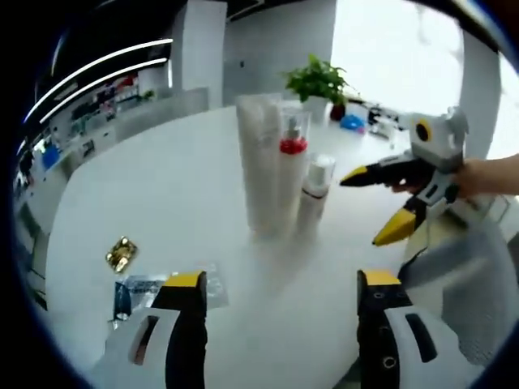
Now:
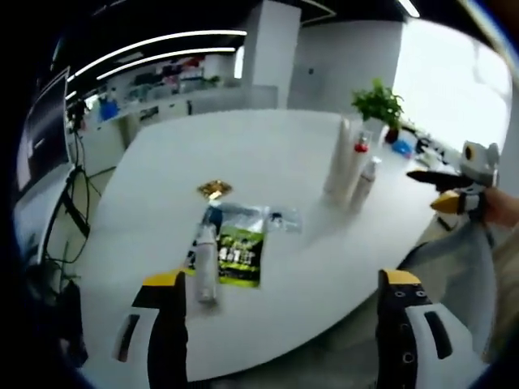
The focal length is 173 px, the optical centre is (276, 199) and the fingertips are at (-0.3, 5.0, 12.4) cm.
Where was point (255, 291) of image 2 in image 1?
out of view
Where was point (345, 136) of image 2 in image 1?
[253, 133]
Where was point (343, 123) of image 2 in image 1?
[245, 114]
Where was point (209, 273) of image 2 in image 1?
out of view
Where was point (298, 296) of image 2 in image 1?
out of view
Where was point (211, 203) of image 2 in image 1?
[117, 278]
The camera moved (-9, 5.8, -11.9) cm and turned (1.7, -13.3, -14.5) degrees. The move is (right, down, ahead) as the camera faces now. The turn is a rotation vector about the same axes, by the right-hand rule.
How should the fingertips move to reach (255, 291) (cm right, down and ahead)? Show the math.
Match in image 1: out of view, so can't triangulate
Depth by eye ≈ 20.5 cm
Right of the camera ≈ -2.8 cm
Down from the camera ≈ 12.2 cm
Offset = (right, down, depth) − fingertips = (-2.8, 12.2, 20.5) − (-0.3, 5.0, 12.4) = (-2.5, 7.2, 8.1) cm
Between the fingers? no
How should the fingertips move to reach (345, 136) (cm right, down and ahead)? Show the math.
Match in image 1: (253, 133)
Lens distortion: too large to triangulate
Depth by eye ≈ 26.3 cm
Right of the camera ≈ 11.6 cm
Down from the camera ≈ -10.7 cm
Offset = (right, down, depth) − fingertips = (11.6, -10.7, 26.3) − (-0.3, 5.0, 12.4) = (11.9, -15.7, 13.9) cm
Between the fingers? no
